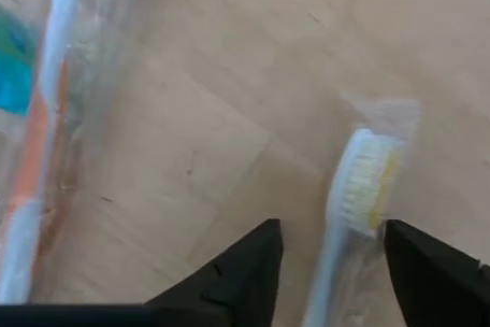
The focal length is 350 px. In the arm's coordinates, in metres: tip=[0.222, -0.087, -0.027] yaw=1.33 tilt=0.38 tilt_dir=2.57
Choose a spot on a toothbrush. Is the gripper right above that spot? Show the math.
Toothbrush: at (352, 221)
Going straight down, the gripper lands at: (331, 233)
Error right in the picture: about 0.003 m
Error up in the picture: about 0.006 m
Picture right, in the arm's axes = (cos(yaw), sin(yaw)) = (cos(1.33), sin(1.33)) = (0.238, 0.971)
Picture up, in the arm's axes = (-sin(yaw), cos(yaw)) = (-0.971, 0.238)
Move = error right * picture right + error up * picture up = 0.003 * (0.238, 0.971) + 0.006 * (-0.971, 0.238) = (-0.005, 0.004) m
Goal = tip + move = (0.222, -0.087) + (-0.005, 0.004) = (0.217, -0.083) m
Length of the move = sqrt((-0.005)^2 + 0.004^2) = 0.006 m
Lined up (within 0.02 m)? 0.006 < 0.02, so yes
